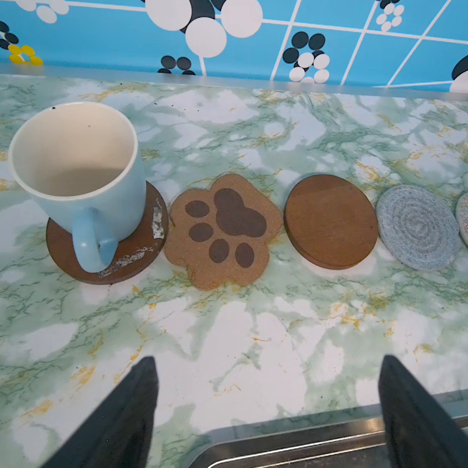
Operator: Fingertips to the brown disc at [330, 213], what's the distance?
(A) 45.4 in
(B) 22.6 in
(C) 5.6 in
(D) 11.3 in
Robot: D
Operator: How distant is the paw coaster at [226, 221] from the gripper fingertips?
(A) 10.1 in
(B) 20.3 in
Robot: A
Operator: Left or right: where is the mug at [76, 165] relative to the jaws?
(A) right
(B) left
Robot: B
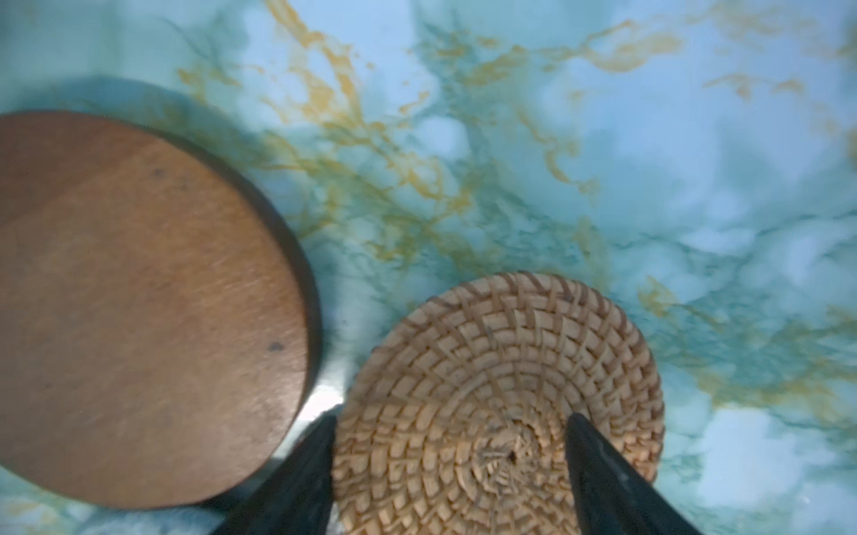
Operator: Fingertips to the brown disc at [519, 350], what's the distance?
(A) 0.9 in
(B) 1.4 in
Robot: B
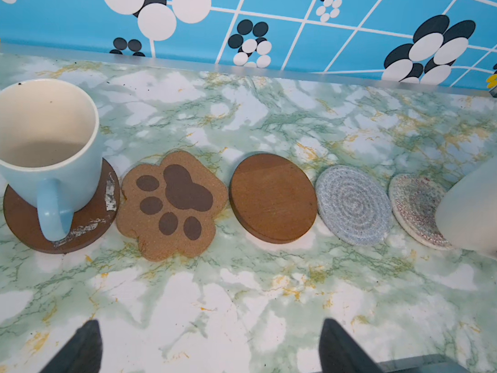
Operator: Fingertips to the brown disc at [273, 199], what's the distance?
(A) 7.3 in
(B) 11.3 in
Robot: B
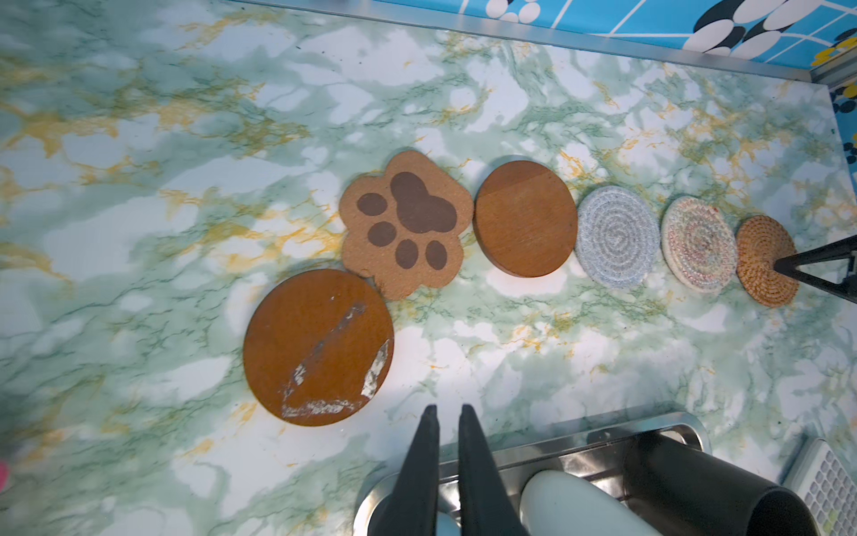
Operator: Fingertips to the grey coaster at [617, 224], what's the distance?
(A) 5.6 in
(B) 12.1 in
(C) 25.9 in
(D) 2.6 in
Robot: B
